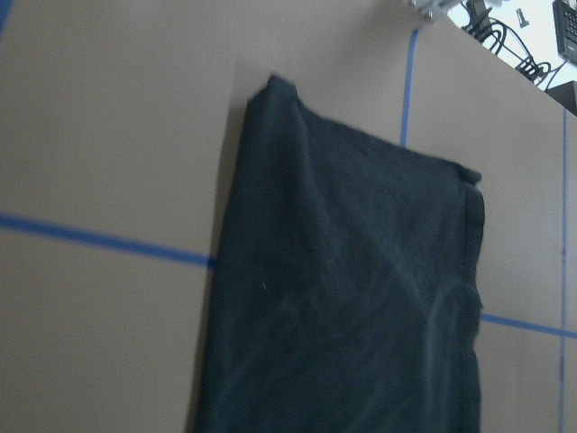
1. Check whether the distance from the camera to the surface at [535, 23] is below 2m. Format: JSON
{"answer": true}
2. Pick the farther one: the surface at [240, 284] or the surface at [80, 112]. Format: JSON
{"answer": "surface at [240, 284]"}
3. What's the range from the camera to the surface at [432, 289]? Answer in metres. Format: JSON
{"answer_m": 0.488}
4. Give the depth of the surface at [411, 192] relative to the camera. Answer in metres. Format: JSON
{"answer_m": 0.490}
5. distance the surface at [411, 192] and the surface at [80, 112]
Answer in metres. Format: JSON
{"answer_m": 0.351}
6. Is it the case that the surface at [474, 202] is closer to the camera than the surface at [380, 213]? Format: JSON
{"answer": false}
7. The surface at [240, 284] from the surface at [432, 289], distance? Answer in metres. Format: JSON
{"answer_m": 0.248}
